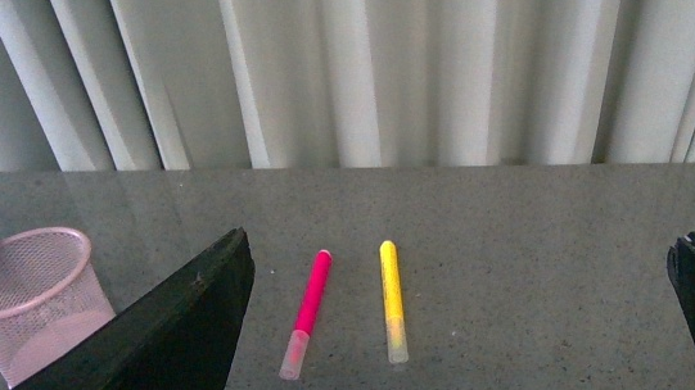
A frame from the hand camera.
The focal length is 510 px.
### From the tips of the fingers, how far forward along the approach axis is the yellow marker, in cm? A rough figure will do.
23cm

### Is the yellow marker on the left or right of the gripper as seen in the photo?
left

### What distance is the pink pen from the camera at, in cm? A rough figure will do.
45cm

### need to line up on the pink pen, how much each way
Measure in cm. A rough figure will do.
left: 10cm and down: 29cm

